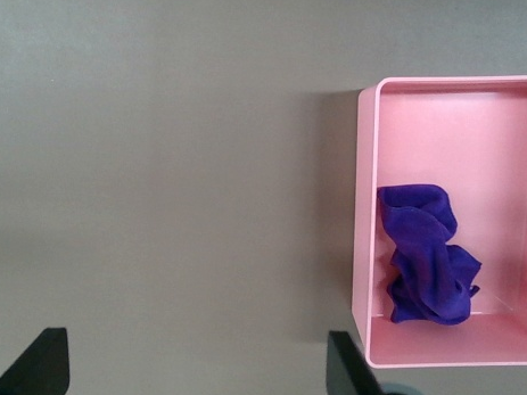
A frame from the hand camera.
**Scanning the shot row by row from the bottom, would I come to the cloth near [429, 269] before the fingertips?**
no

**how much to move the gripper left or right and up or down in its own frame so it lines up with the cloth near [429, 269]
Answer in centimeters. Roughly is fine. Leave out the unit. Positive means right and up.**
24, -8

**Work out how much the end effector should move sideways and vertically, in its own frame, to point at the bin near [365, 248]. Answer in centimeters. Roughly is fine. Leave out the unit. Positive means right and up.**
17, -6

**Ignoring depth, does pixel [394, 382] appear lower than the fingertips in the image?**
yes

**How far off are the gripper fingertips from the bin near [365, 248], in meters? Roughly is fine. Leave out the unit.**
0.38

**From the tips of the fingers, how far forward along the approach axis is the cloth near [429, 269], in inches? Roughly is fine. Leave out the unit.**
13

